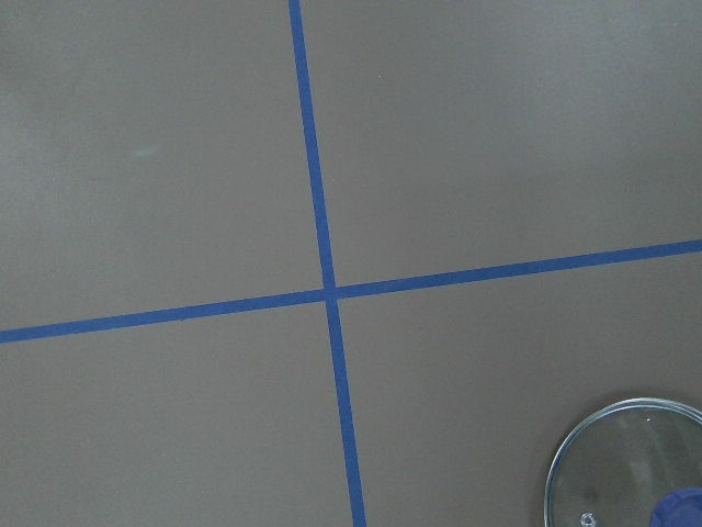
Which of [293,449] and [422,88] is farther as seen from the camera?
[422,88]

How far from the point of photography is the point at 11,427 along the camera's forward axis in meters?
0.406

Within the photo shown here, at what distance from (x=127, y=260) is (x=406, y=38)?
31.1 cm

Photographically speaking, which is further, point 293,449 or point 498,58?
point 498,58

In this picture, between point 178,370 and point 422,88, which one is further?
point 422,88

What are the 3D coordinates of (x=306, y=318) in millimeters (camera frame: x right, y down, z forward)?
(-37, 44, 420)

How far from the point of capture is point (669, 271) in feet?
1.397

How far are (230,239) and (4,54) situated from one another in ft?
0.888

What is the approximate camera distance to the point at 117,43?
1.496ft

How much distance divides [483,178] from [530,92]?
0.090m

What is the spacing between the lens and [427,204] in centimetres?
43.4

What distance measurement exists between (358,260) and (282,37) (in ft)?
0.700

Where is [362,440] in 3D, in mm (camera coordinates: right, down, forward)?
(9, 139, 406)

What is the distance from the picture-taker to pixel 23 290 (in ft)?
1.387

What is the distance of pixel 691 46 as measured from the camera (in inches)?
18.03

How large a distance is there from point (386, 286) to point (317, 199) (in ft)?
0.310

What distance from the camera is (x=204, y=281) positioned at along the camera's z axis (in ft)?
1.391

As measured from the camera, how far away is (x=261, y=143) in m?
0.442

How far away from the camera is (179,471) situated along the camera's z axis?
402 mm

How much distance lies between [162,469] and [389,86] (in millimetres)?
371

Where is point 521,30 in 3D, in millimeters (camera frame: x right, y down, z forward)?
(154, -212, 458)
